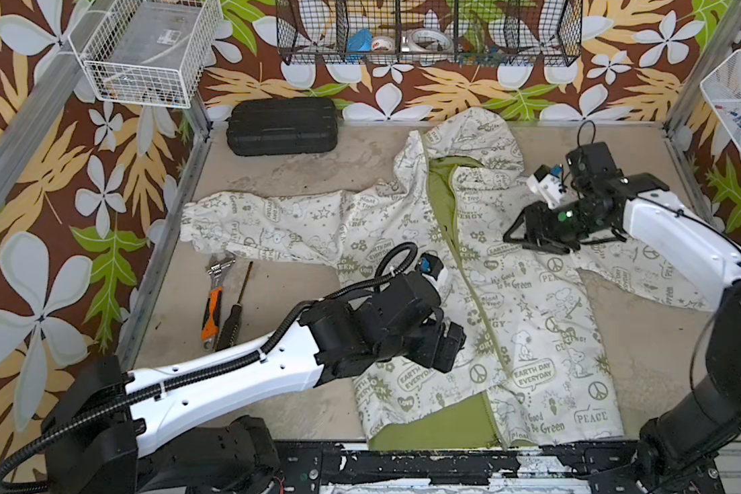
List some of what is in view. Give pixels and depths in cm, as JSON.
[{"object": "black wire shelf basket", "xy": [358, 9], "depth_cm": 97.7}, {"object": "white wire basket", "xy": [152, 41], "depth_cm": 87.3}, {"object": "larger tape roll", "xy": [428, 40], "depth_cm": 100.2}, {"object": "blue object in basket", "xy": [363, 41], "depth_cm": 94.4}, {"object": "black plastic case", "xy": [256, 126], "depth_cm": 116.1}]
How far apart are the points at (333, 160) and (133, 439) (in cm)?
80.1
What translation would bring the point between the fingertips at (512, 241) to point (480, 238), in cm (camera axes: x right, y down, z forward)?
-3.5, 1.5, 15.1
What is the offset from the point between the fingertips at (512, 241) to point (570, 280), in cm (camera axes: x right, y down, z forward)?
12.8, 8.6, 7.7
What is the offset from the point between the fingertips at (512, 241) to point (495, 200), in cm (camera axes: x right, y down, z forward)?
0.3, -6.2, 19.9
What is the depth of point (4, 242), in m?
0.656
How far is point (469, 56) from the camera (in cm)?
97.0
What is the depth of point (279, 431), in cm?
79.9
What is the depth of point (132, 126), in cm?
97.2
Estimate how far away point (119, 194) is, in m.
0.929
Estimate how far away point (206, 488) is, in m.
0.740
